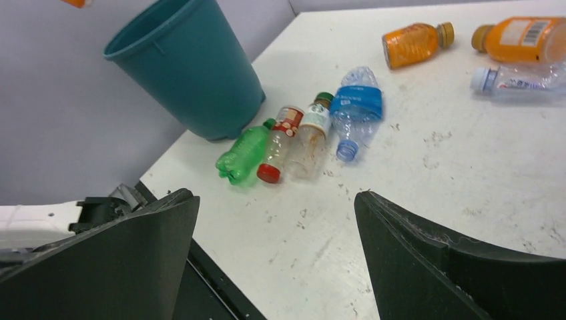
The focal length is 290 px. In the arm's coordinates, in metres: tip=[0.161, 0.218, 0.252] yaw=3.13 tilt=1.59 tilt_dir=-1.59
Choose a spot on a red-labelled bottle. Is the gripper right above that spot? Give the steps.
Red-labelled bottle: at (290, 116)
Going straight down, the gripper lands at: (380, 310)
Error right in the image ≈ -0.083 m
Error up in the image ≈ 0.327 m
Image right, in the arm's axes = (cos(yaw), sin(yaw)) = (cos(3.13), sin(3.13)) = (-1.000, 0.012)
Image up, in the arm's axes = (-sin(yaw), cos(yaw)) = (-0.012, -1.000)
Move = error right × image right + error up × image up = -0.083 × (-1.000, 0.012) + 0.327 × (-0.012, -1.000) = (0.079, -0.328) m
Target = tip + move = (0.161, 0.218) + (0.079, -0.328) = (0.240, -0.110) m
Length of the move = √(0.079² + (-0.328)²) = 0.337 m
Lined up (within 0.02 m)? 0.337 ≥ 0.02, so no
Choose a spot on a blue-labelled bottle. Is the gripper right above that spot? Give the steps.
Blue-labelled bottle: at (356, 107)
Going straight down, the gripper lands at: (380, 310)
Error right in the image ≈ 0.035 m, after correcting for the viewing angle (in raw pixels, the point is left of the landing spot)
Error up in the image ≈ 0.301 m
Image right, in the arm's axes = (cos(yaw), sin(yaw)) = (cos(3.13), sin(3.13)) = (-1.000, 0.012)
Image up, in the arm's axes = (-sin(yaw), cos(yaw)) = (-0.012, -1.000)
Move = error right × image right + error up × image up = 0.035 × (-1.000, 0.012) + 0.301 × (-0.012, -1.000) = (-0.039, -0.301) m
Target = tip + move = (0.161, 0.218) + (-0.039, -0.301) = (0.122, -0.083) m
Length of the move = √((-0.039)² + (-0.301)²) = 0.304 m
Lined up (within 0.02 m)? 0.304 ≥ 0.02, so no
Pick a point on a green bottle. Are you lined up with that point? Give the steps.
Green bottle: at (236, 163)
Going straight down, the gripper lands at: (380, 310)
Error right in the image ≈ -0.186 m
Error up in the image ≈ 0.248 m
Image right, in the arm's axes = (cos(yaw), sin(yaw)) = (cos(3.13), sin(3.13)) = (-1.000, 0.012)
Image up, in the arm's axes = (-sin(yaw), cos(yaw)) = (-0.012, -1.000)
Move = error right × image right + error up × image up = -0.186 × (-1.000, 0.012) + 0.248 × (-0.012, -1.000) = (0.183, -0.250) m
Target = tip + move = (0.161, 0.218) + (0.183, -0.250) = (0.344, -0.032) m
Length of the move = √(0.183² + (-0.250)²) = 0.310 m
Lined up (within 0.02 m)? 0.310 ≥ 0.02, so no
